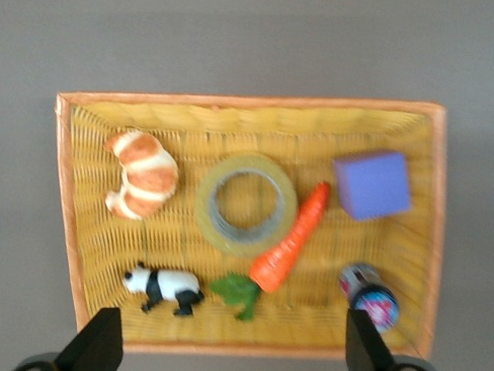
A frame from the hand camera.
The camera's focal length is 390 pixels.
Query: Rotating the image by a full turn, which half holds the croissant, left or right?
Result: left
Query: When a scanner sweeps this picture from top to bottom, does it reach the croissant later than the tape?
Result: no
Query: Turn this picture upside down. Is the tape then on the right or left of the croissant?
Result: left
